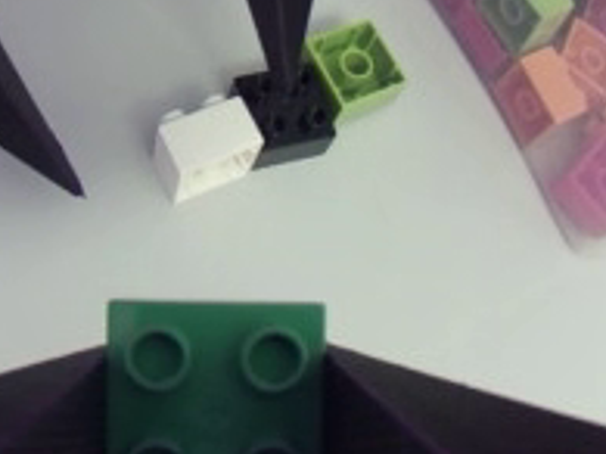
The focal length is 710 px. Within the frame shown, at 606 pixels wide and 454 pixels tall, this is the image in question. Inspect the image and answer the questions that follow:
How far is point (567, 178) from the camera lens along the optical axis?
0.277 meters

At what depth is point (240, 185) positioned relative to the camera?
267 millimetres

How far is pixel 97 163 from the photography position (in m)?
0.256

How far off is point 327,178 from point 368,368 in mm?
192

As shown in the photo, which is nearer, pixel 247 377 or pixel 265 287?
pixel 247 377

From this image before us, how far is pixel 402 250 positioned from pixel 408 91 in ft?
0.230

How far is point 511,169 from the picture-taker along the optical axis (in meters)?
0.300

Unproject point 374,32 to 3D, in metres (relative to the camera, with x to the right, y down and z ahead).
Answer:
(0.030, -0.077, 0.275)

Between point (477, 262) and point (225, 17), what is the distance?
14.6cm

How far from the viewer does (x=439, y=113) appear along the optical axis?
298 millimetres

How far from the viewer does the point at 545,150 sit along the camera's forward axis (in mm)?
283

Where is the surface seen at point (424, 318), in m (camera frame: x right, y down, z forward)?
(0.047, 0.036, 0.270)

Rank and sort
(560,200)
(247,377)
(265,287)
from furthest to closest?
(560,200), (265,287), (247,377)

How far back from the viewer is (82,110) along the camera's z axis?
26.0cm

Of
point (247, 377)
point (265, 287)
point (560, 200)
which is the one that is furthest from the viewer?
point (560, 200)

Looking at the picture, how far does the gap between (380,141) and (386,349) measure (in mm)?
84

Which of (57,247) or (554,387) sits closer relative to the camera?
(57,247)

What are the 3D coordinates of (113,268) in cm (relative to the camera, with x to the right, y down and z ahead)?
(-6.7, 1.5, 24.6)

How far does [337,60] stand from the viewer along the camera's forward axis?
27.8cm

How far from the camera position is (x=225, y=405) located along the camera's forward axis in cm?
9.7

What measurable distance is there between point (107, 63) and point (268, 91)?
0.067 m

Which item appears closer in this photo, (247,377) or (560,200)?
(247,377)

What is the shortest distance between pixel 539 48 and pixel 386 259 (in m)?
0.102
